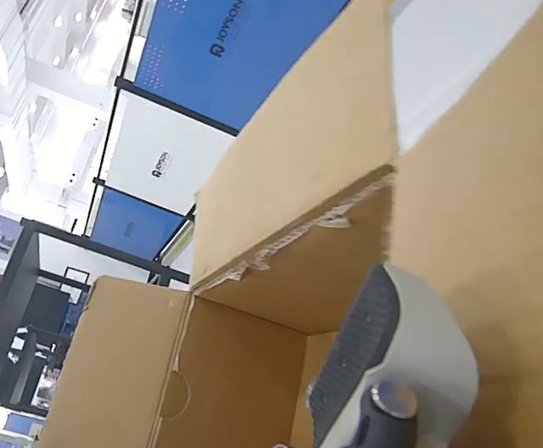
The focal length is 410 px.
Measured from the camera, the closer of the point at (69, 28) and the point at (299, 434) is the point at (299, 434).
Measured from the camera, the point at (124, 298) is 17 inches away.
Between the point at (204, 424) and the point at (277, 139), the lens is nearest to the point at (277, 139).
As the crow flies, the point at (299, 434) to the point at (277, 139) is 12 inches.
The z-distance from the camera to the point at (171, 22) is 99 inches.
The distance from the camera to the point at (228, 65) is 110 inches.
